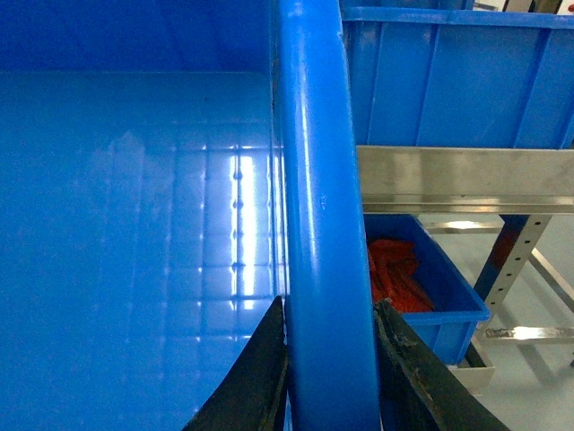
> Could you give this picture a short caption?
Gripper up close to a big blue surface
> Which is at a greater distance from the camera, the point at (x=376, y=367) or the point at (x=38, y=194)?
The point at (x=38, y=194), I'd say.
> Guess how far the point at (x=534, y=189) is from the lens. No need to be exact.
It's about 51 cm away.
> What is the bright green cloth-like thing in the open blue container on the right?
It isn't green; the crumpled-looking thing in there is reddish.
> The point @ (x=466, y=179) is less than 30 cm from camera, true?
No
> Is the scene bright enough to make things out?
Yes, the scene is well lit and its main shapes are easy to see.
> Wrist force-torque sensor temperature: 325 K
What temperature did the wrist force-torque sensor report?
325 K
